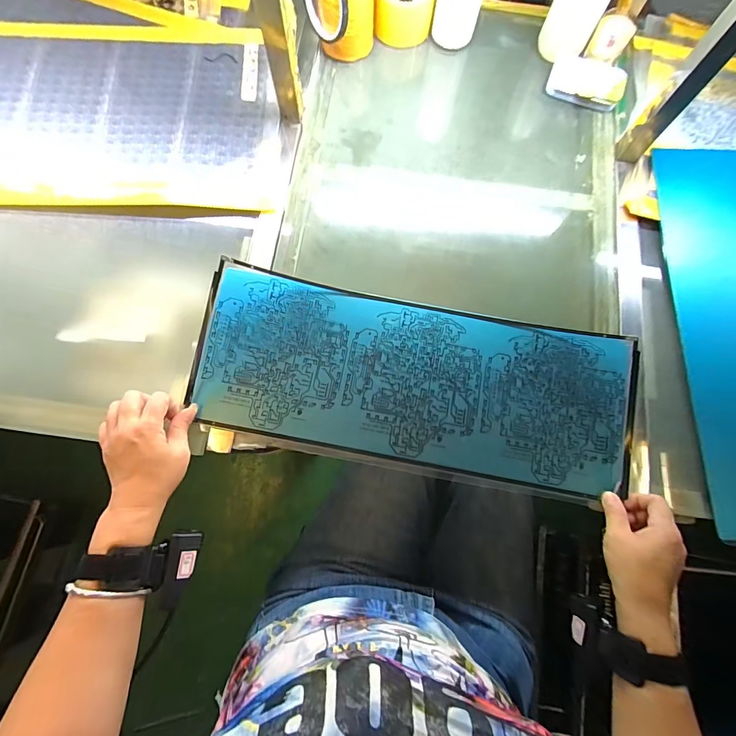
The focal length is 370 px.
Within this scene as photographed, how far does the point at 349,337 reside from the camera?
483mm

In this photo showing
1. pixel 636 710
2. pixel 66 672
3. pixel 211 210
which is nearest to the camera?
pixel 66 672

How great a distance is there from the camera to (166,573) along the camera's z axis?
0.366 metres

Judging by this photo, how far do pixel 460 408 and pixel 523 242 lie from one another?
0.819 ft

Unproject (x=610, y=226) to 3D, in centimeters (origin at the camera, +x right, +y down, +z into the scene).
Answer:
(33.9, -19.8, 52.0)

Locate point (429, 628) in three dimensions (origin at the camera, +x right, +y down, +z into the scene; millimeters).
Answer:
(68, 290, 413)

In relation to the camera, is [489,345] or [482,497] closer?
[489,345]

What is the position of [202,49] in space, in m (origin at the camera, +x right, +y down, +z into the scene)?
(-0.251, -0.483, 0.563)

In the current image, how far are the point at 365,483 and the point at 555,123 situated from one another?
641mm

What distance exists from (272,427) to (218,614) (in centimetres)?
86.2

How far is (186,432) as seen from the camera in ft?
1.420

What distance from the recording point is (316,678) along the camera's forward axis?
0.227 m

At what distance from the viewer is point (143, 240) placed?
505 millimetres

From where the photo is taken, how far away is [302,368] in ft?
1.548

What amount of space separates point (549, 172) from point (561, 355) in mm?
270

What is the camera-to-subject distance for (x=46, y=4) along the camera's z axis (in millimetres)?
602

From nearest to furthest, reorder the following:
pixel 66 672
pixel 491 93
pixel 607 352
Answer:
pixel 66 672 → pixel 607 352 → pixel 491 93

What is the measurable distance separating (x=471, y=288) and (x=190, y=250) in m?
0.385

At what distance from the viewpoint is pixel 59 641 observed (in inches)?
12.15

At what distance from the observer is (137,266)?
0.499 metres

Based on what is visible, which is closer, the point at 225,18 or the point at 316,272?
the point at 316,272

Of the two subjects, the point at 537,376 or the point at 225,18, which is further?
the point at 225,18

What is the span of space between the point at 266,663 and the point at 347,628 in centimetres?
8.6
